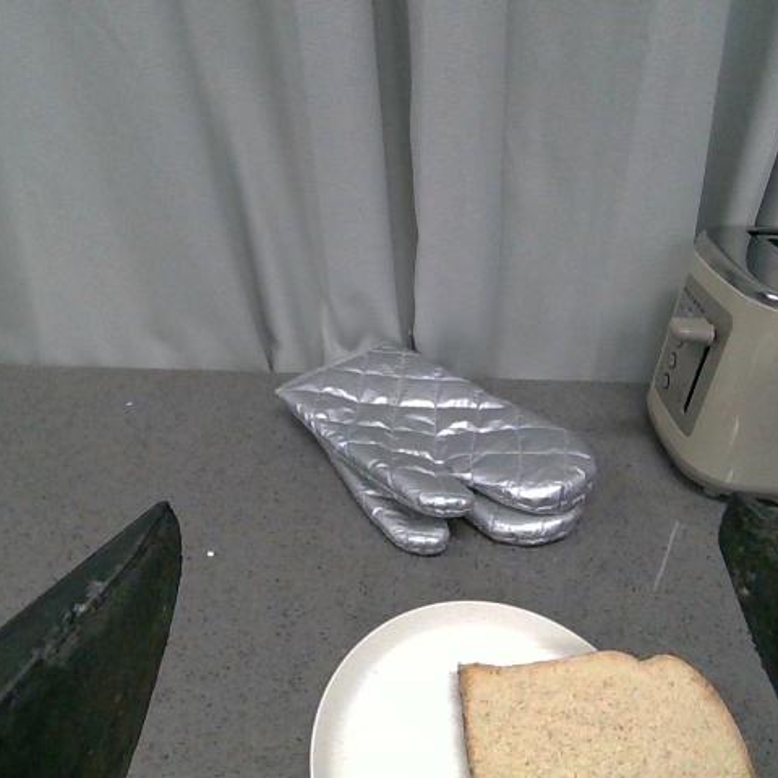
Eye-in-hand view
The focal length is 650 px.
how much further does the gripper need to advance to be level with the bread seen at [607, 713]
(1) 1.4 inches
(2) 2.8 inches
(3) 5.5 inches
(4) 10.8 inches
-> (3) 5.5 inches
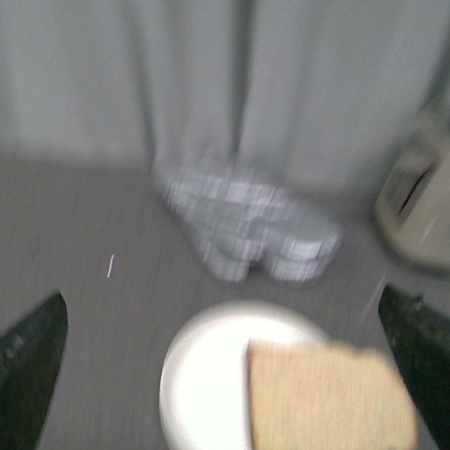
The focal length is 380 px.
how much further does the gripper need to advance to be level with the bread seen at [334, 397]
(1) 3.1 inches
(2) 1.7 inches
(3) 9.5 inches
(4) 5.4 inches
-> (4) 5.4 inches
